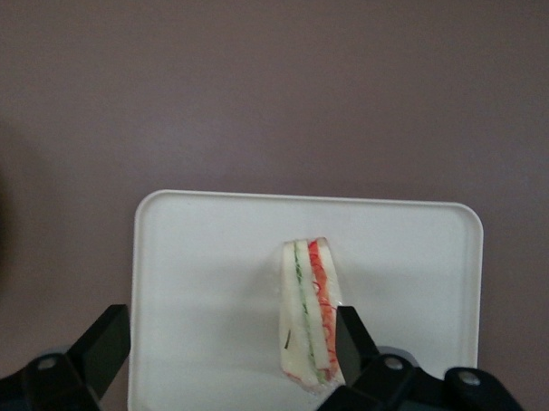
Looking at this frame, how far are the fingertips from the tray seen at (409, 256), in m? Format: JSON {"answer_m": 0.287}
